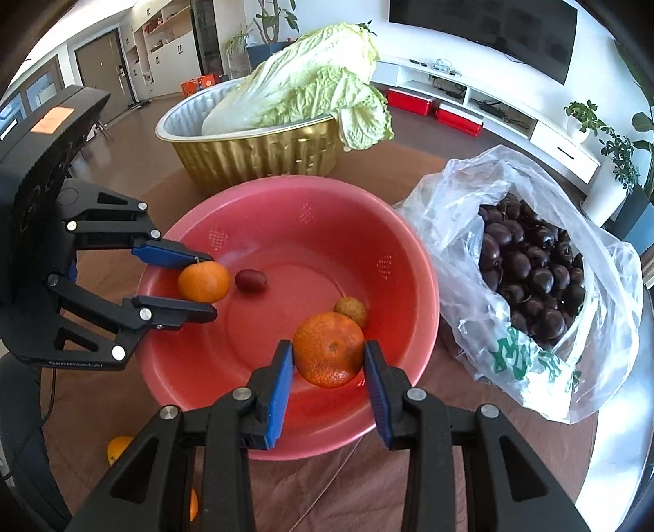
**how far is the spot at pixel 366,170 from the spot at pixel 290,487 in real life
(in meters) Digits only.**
0.334

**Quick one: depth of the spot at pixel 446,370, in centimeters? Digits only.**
16.6

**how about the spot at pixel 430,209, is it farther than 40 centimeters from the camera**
No.

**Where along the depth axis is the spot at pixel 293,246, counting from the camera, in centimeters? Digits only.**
21.4

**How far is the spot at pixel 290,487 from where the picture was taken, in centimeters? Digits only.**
12.4

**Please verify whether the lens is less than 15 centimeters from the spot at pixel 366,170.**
No.

